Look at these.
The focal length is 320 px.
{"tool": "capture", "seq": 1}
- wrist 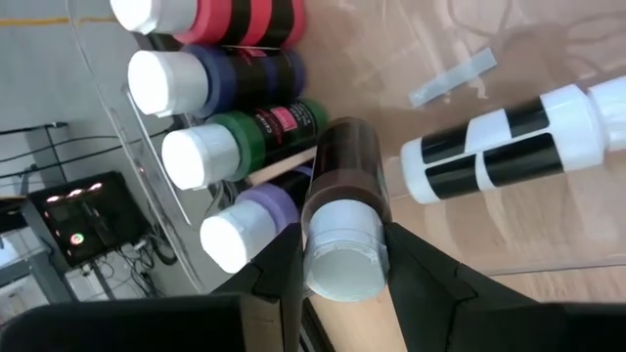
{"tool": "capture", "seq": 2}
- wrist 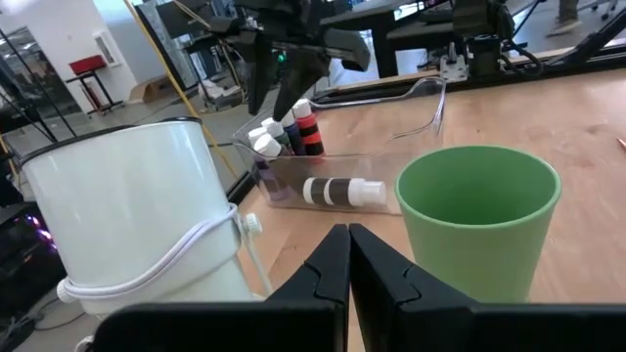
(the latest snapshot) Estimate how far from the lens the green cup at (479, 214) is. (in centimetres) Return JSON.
{"estimate_cm": 22.2}
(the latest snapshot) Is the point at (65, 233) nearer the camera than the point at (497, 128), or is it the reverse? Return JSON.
{"estimate": "point at (65, 233)"}
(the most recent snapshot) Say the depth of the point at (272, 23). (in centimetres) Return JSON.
{"estimate_cm": 32.7}
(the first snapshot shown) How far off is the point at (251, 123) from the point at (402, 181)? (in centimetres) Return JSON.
{"estimate_cm": 9.0}
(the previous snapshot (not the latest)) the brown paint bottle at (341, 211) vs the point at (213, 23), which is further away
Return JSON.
{"estimate": "point at (213, 23)"}
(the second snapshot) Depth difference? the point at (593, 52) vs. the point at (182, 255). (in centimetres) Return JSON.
{"estimate_cm": 37.6}
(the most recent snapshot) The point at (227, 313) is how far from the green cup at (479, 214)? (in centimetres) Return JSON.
{"estimate_cm": 22.5}
